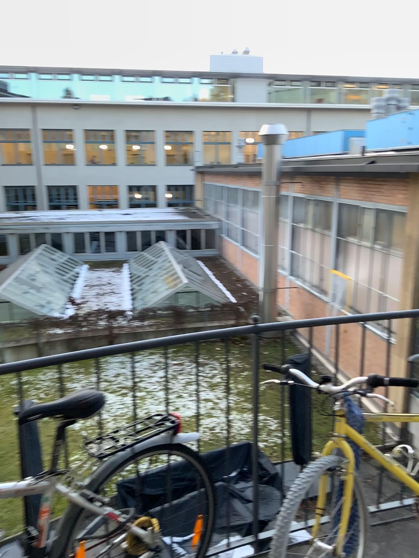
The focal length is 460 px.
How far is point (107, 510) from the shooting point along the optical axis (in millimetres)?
1539

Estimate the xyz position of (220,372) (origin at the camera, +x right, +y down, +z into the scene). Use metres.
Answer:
(0.05, 0.40, 1.84)

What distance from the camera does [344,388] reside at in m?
1.68

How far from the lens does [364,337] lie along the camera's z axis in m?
2.01

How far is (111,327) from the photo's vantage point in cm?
167

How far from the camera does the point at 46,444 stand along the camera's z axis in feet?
4.70

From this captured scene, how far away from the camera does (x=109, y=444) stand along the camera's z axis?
5.27ft

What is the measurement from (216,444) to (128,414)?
1.38 ft

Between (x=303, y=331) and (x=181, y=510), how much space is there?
846 mm

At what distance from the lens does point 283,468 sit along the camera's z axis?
1982mm

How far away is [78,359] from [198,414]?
0.53 metres

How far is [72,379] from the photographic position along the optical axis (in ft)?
5.26

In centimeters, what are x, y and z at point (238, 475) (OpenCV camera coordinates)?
(12, 85, 194)

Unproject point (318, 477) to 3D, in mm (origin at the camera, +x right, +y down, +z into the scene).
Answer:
(414, 771, 1741)

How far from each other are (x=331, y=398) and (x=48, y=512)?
1068mm

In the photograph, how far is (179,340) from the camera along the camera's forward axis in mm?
1740

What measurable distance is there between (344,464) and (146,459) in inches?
30.1

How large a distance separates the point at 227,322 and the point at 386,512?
1250 mm
